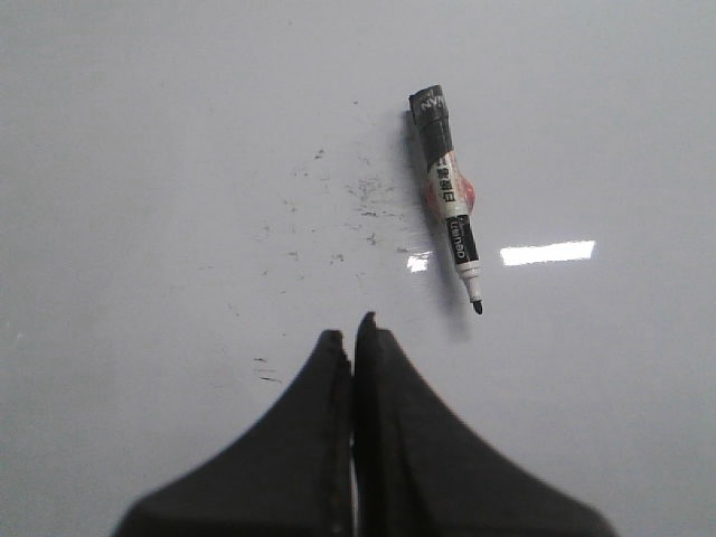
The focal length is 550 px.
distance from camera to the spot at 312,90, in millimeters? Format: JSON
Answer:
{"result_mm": 358}
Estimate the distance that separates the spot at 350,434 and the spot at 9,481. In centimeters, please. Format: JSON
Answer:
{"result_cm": 33.1}
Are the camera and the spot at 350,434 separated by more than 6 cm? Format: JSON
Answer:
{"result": true}
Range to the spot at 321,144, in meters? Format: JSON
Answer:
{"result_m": 0.353}
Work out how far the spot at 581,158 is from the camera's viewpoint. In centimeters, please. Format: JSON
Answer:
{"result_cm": 35.2}
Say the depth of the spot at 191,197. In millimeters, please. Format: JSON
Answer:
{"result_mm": 349}
